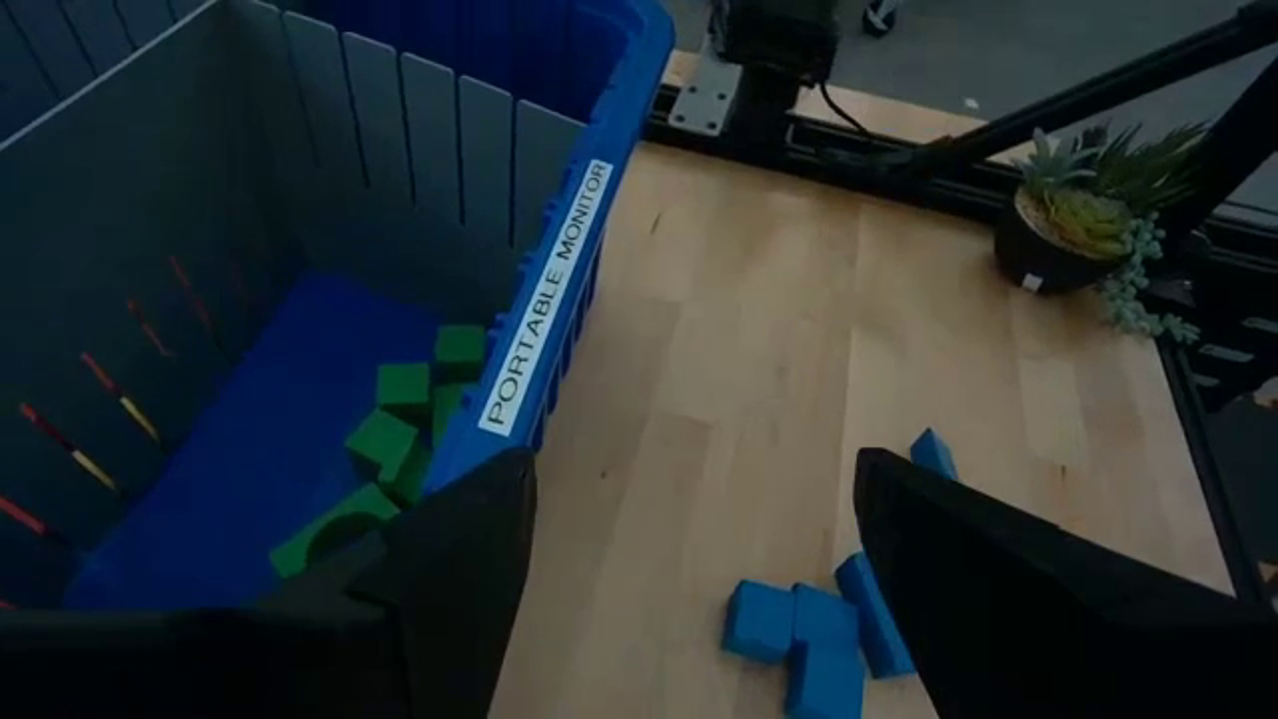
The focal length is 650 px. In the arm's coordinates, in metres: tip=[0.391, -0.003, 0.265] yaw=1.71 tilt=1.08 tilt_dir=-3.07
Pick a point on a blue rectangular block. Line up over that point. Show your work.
Blue rectangular block: pixel (885, 650)
Where the gripper would land: below the picture
Offset right in the picture ≈ 0.141 m
Offset up in the picture ≈ 0.052 m
Picture right, in the arm's axes = (cos(yaw), sin(yaw)) = (cos(1.71), sin(1.71)) = (-0.139, 0.990)
Picture up, in the arm's axes = (-sin(yaw), cos(yaw)) = (-0.990, -0.139)
Move = offset right * picture right + offset up * picture up = 0.141 * (-0.139, 0.990) + 0.052 * (-0.990, -0.139) = (-0.071, 0.132) m
Target = tip + move = (0.391, -0.003) + (-0.071, 0.132) = (0.320, 0.129) m
Distance to move = sqrt((-0.071)^2 + 0.132^2) = 0.150 m
Lined up before the move (within 0.02 m)? 0.150 >= 0.02, so no
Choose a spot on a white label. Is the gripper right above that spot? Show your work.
White label: pixel (540, 318)
Where the gripper would land: below the picture
Offset right in the picture ≈ -0.038 m
Offset up in the picture ≈ 0.093 m
Picture right, in the arm's axes = (cos(yaw), sin(yaw)) = (cos(1.71), sin(1.71)) = (-0.139, 0.990)
Picture up, in the arm's axes = (-sin(yaw), cos(yaw)) = (-0.990, -0.139)
Move = offset right * picture right + offset up * picture up = -0.038 * (-0.139, 0.990) + 0.093 * (-0.990, -0.139) = (-0.087, -0.051) m
Target = tip + move = (0.391, -0.003) + (-0.087, -0.051) = (0.304, -0.054) m
Distance to move = sqrt((-0.087)^2 + (-0.051)^2) = 0.101 m
Lined up (within 0.02 m)? 0.101 >= 0.02, so no
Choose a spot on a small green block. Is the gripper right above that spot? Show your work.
Small green block: pixel (380, 446)
Where the gripper would land: below the picture
Offset right in the picture ≈ -0.134 m
Offset up in the picture ≈ 0.146 m
Picture right, in the arm's axes = (cos(yaw), sin(yaw)) = (cos(1.71), sin(1.71)) = (-0.139, 0.990)
Picture up, in the arm's axes = (-sin(yaw), cos(yaw)) = (-0.990, -0.139)
Move = offset right * picture right + offset up * picture up = -0.134 * (-0.139, 0.990) + 0.146 * (-0.990, -0.139) = (-0.126, -0.153) m
Target = tip + move = (0.391, -0.003) + (-0.126, -0.153) = (0.265, -0.156) m
Distance to move = sqrt((-0.126)^2 + (-0.153)^2) = 0.198 m
Lined up (within 0.02 m)? 0.198 >= 0.02, so no
